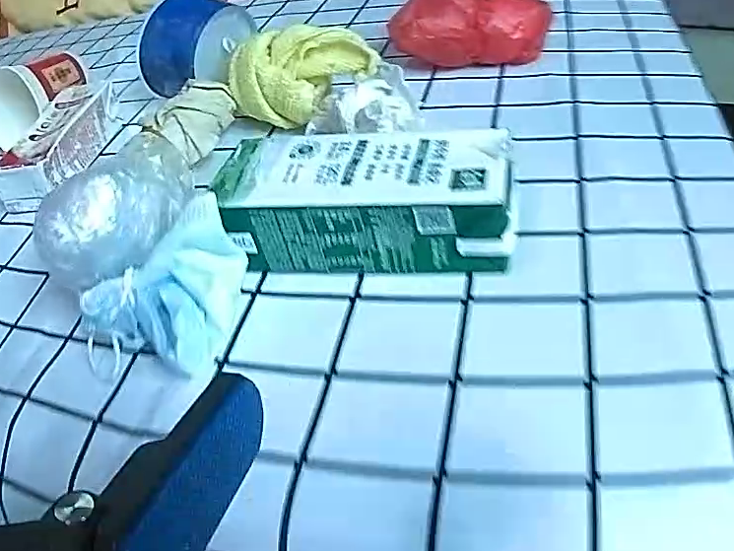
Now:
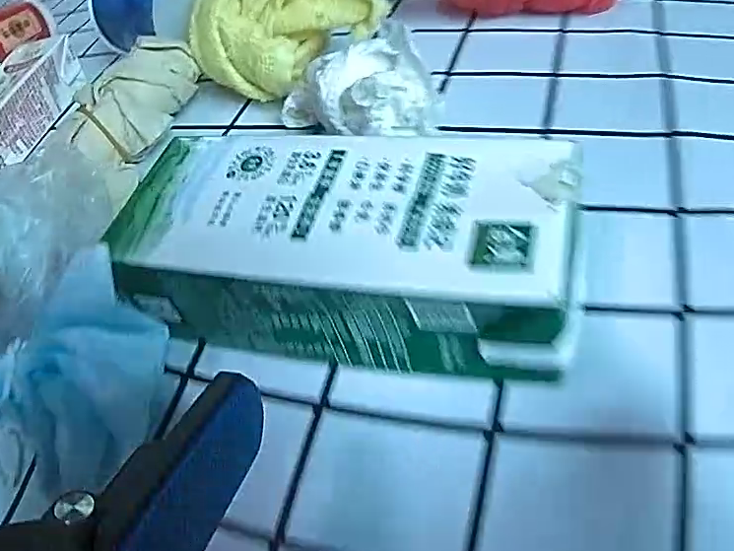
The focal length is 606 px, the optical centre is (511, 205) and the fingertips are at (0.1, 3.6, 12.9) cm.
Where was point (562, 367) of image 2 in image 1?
[508, 255]
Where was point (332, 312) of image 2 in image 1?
[367, 228]
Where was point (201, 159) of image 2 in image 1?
[268, 149]
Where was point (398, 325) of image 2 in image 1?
[407, 233]
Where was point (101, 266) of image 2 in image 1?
[211, 208]
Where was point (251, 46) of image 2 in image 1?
[282, 86]
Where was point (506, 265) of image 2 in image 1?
[472, 188]
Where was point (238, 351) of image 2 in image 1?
[295, 274]
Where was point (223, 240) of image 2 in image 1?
[295, 188]
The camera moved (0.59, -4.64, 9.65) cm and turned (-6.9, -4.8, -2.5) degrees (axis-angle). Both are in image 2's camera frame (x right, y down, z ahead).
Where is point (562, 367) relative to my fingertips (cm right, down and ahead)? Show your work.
In image 1: (508, 255)
Lens distortion: small
Without the rotation = (508, 255) rotated by (6.9, 4.8, 2.5) degrees = (558, 183)
Shift in y = 183 - 367 = -184 px
Pixels from centre = 183 - 205 = -22 px
Depth = (focal length * move down - pixels from centre * move ahead) / shift = (606 * (-4.64) - (-22) * 9.65) / (-184) = (-2811.84 - (-212.3)) / (-184) = -2599.54 / (-184) = 14.1 cm
Right of the camera = (x - centre x) * depth / focal length = (562 - 511) * 14.1 / 606 = 1.2 cm
Down from the camera = (y - centre y) * depth / focal length = (367 - 205) * 14.1 / 606 = 3.8 cm
From the fingertips = (right, down, depth) - fingertips = (1.2, 3.8, 14.1) - (0.1, 3.6, 12.9) = (1.1, 0.2, 1.2) cm
If I closed now, would that point be between the fingertips? maybe
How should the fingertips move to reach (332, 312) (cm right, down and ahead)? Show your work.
In image 1: (367, 228)
Lens distortion: small
Without the rotation = (367, 228) rotated by (6.9, 4.8, 2.5) degrees = (420, 150)
Shift in y = 150 - 312 = -162 px
Pixels from centre = 150 - 205 = -55 px
Depth = (focal length * move down - pixels from centre * move ahead) / shift = (606 * (-4.64) - (-55) * 9.65) / (-162) = (-2811.84 - (-530.75)) / (-162) = -2281.09 / (-162) = 14.1 cm
Right of the camera ~ -4.3 cm
Down from the camera ~ 2.6 cm
From the fingertips = (right, down, depth) - fingertips = (-4.3, 2.6, 14.1) - (0.1, 3.6, 12.9) = (-4.4, -1.0, 1.2) cm
If I closed now, would that point be between the fingertips? maybe
